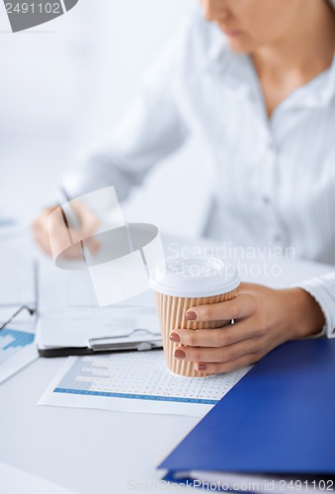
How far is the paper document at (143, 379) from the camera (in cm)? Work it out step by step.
Edges: (55, 375), (232, 387)
Actual size ≈ 17.8 cm
Size in pixels = √((232 − 55)² + (387 − 375)²) = 177 px
Focal length ≈ 1500 px
Distance from the camera = focal length × actual size / size in pixels = 1500 × 17.8 / 177 = 150.8 cm
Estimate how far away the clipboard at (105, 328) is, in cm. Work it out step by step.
Edges: (36, 335), (159, 325)
Actual size ≈ 13.2 cm
Size in pixels = √((159 − 36)² + (335 − 325)²) = 123 px
Distance from the camera = focal length × actual size / size in pixels = 1500 × 13.2 / 123 = 161.0 cm
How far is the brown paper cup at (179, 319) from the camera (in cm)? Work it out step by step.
Edges: (195, 297), (195, 377)
Actual size ≈ 7.9 cm
Size in pixels = 377 − 297 = 80 px
Distance from the camera = focal length × actual size / size in pixels = 1500 × 7.9 / 80 = 148.1 cm
